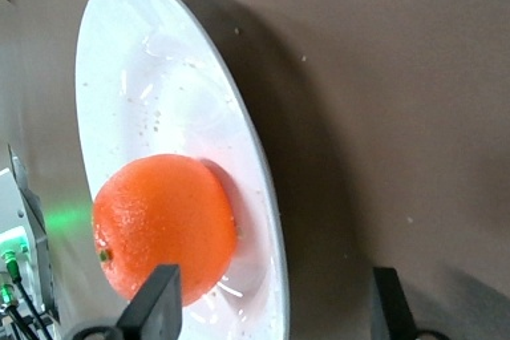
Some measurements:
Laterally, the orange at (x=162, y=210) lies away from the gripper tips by 53 millimeters to the left.
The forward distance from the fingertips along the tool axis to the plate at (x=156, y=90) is 126 millimeters.
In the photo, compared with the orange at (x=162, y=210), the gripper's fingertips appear lower.
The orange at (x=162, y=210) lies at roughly 223 millimeters from the camera.
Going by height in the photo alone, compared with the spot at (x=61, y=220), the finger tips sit lower.
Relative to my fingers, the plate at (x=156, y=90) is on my left.
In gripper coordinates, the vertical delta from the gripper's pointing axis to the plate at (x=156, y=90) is 54 millimeters up.
